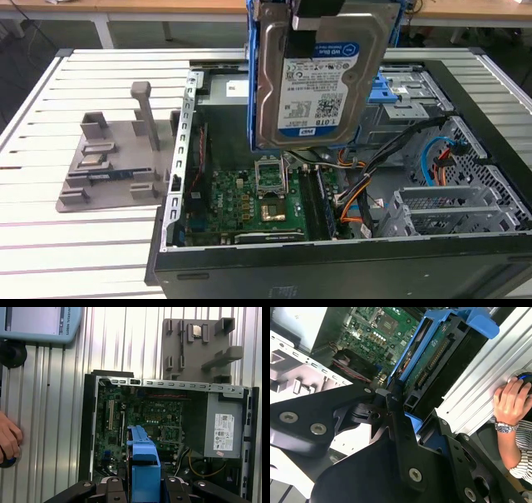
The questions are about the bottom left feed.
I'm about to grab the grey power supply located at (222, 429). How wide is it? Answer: It measures about 151 millimetres.
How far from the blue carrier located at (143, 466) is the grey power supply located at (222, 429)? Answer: My estimate is 292 millimetres.
